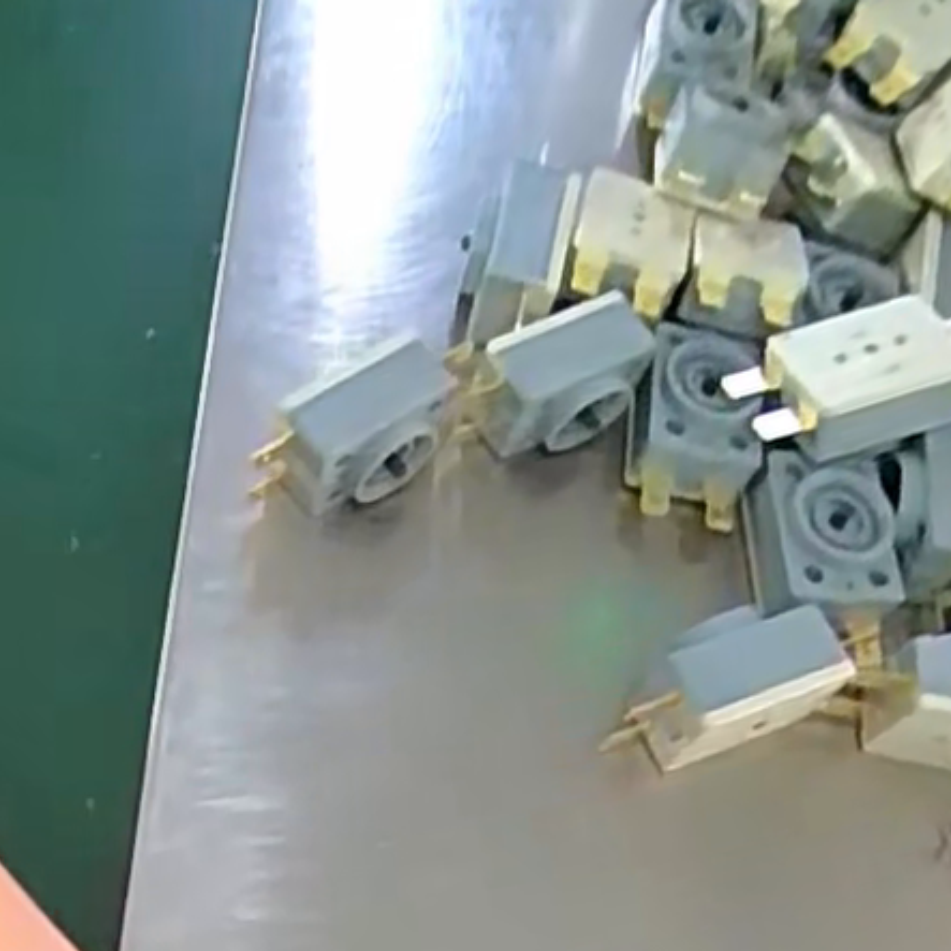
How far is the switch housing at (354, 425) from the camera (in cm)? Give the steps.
Endpoints: (253, 460), (444, 354)
Actual size ≈ 4.9 cm
Size in the image = √((444 − 253)² + (460 − 354)²) = 218 px
Focal length ≈ 1390 px
Distance from the camera = focal length × actual size / size in the image = 1390 × 4.9 / 218 = 31.2 cm
